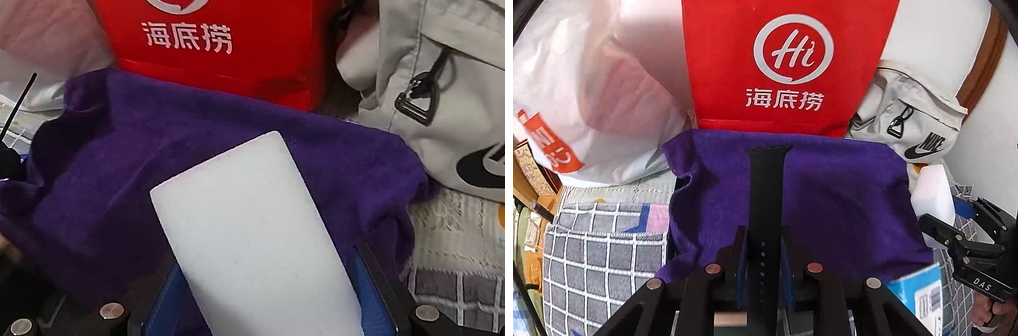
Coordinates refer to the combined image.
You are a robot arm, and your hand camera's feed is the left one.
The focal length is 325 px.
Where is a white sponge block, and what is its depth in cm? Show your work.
Location: (258, 255)
Opposite edges: (193, 296), (328, 233)
Apparent size = sqrt((328 - 193)^2 + (296 - 233)^2) = 149 px
Real size ≈ 4.8 cm
Distance = focal length * real size / apparent size = 325 * 4.8 / 149 = 10.5 cm
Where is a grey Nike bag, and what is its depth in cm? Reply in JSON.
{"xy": [500, 103], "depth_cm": 18.6}
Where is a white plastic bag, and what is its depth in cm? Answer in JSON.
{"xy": [16, 9], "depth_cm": 22.8}
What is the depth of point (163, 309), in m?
0.08
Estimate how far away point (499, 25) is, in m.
0.17
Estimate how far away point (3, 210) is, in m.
0.22
